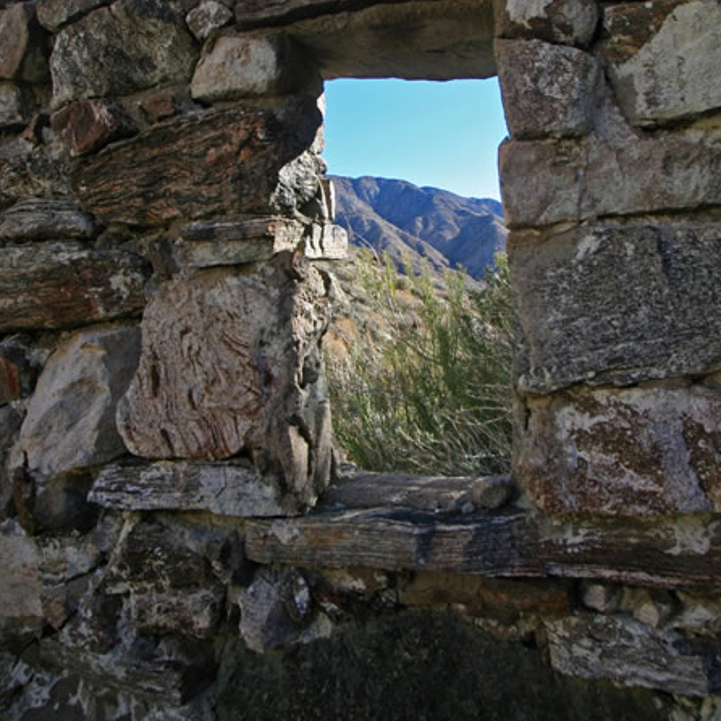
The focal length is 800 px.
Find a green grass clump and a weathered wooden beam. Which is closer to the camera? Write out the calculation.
Green grass clump: at (429, 374), depth ≈ 443.1 cm
Weathered wooden beam: at (548, 547), depth ≈ 200.0 cm
Depths: 200.0 < 443.1
Closer: weathered wooden beam
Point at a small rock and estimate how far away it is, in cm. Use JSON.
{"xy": [628, 453], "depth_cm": 193.2}
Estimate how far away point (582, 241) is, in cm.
202.3
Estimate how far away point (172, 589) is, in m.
2.34
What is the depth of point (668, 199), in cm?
196.8
